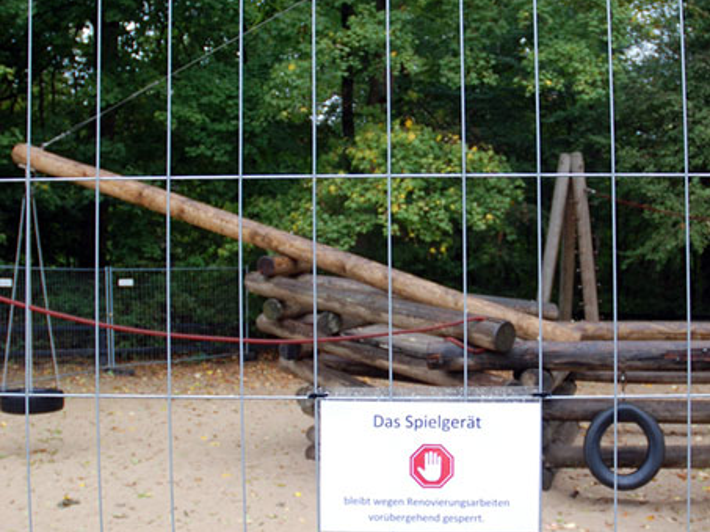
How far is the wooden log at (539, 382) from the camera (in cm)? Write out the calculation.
Edge pixels: (517, 378), (564, 384)
Actual size: about 32.6 cm
Apparent size = sqrt((564 - 517)^2 + (384 - 378)^2) = 47 px
Focal length: about 1020 px
Depth = focal length * actual size / apparent size = 1020 * 32.6 / 47 = 707.5 cm
